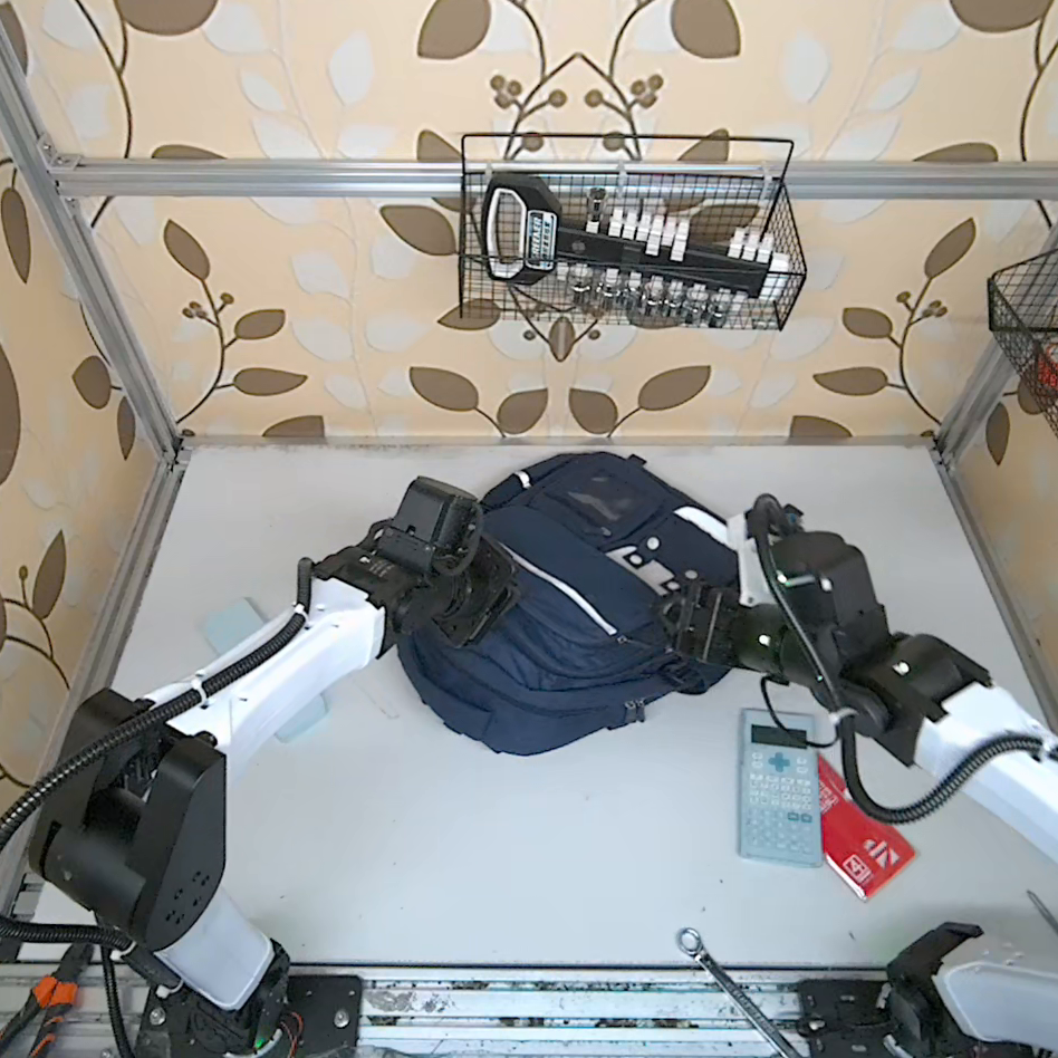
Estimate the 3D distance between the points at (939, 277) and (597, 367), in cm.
44.9
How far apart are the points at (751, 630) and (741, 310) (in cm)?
38.5
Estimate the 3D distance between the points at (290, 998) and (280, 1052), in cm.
4.2
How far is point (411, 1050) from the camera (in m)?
0.74
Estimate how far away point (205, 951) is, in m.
0.57
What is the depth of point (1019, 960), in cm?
59.4
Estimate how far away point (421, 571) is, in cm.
67.6
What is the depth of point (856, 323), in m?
1.10
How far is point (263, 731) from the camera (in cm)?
52.1
